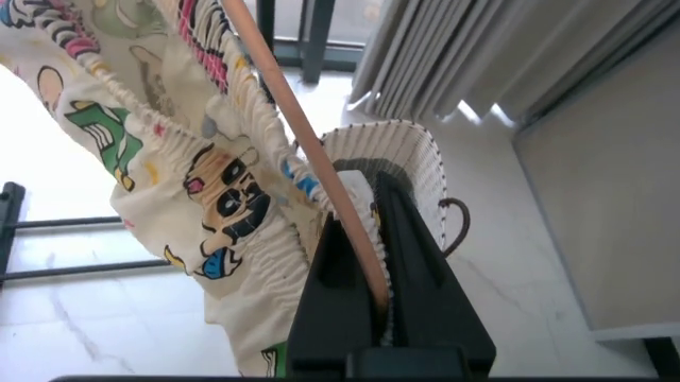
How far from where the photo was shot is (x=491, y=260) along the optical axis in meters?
1.282

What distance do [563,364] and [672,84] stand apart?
3.191ft

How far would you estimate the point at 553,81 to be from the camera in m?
1.359

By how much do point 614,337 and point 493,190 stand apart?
25.83 inches

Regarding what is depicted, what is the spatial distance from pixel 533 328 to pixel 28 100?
1.761 m

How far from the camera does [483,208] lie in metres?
1.376

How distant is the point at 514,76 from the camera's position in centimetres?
134.5

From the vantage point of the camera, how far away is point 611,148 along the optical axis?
1209 mm

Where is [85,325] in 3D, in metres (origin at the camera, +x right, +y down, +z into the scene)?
(-0.599, 0.322, 0.807)

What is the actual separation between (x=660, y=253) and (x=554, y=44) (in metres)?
0.791

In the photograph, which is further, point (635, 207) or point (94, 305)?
point (635, 207)

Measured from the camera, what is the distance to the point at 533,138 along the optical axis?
4.858 ft

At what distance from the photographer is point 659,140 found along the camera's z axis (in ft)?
3.562

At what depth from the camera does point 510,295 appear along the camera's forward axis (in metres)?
1.233

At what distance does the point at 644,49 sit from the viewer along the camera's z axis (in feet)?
3.750

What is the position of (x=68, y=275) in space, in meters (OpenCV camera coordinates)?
(-0.665, 0.210, 0.839)

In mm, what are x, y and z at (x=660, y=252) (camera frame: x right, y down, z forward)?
(1033, 196, 1074)

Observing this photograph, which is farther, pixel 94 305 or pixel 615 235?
pixel 615 235

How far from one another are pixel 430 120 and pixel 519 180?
0.461 meters

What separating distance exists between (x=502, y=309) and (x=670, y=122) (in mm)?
801
